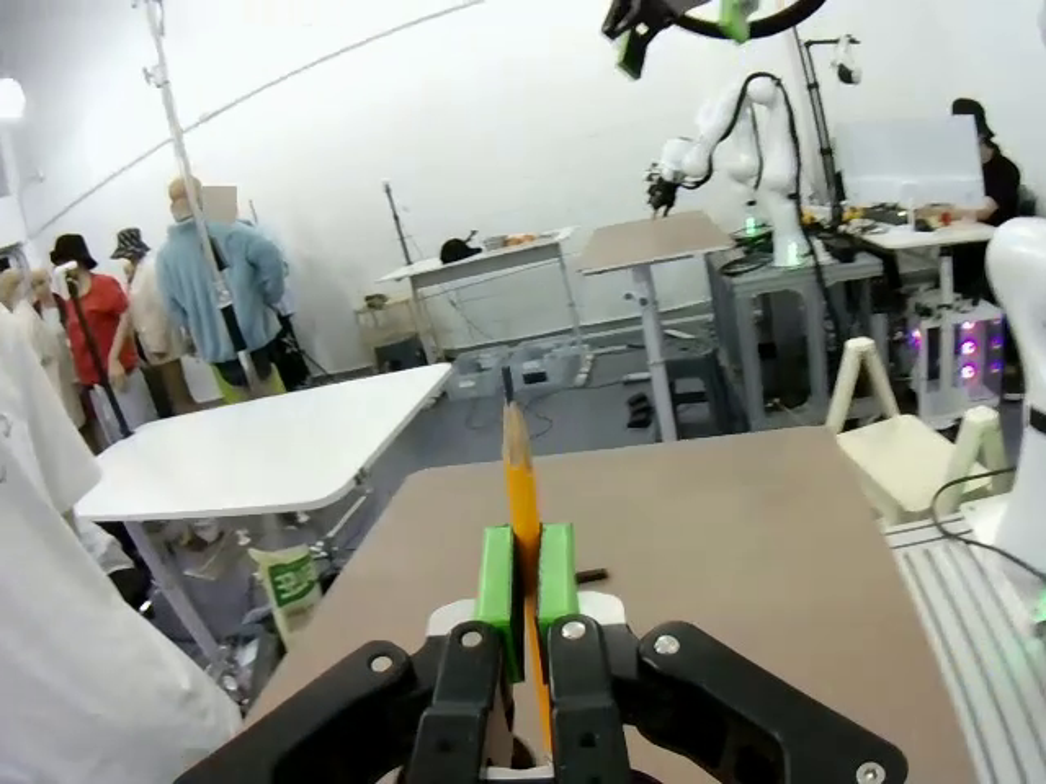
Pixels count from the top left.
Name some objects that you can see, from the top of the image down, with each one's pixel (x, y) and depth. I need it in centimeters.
- black cap: [131, 245]; 287.1 cm
- white table: [634, 247]; 238.8 cm
- white table: [427, 273]; 352.5 cm
- blue jacket: [255, 275]; 243.1 cm
- red shirt: [105, 302]; 227.7 cm
- mannequin: [105, 307]; 228.8 cm
- mannequin: [160, 343]; 304.5 cm
- clear plastic bin: [538, 366]; 370.1 cm
- clear plastic bin: [478, 373]; 400.2 cm
- white table: [306, 449]; 107.5 cm
- cream step stool: [901, 461]; 90.8 cm

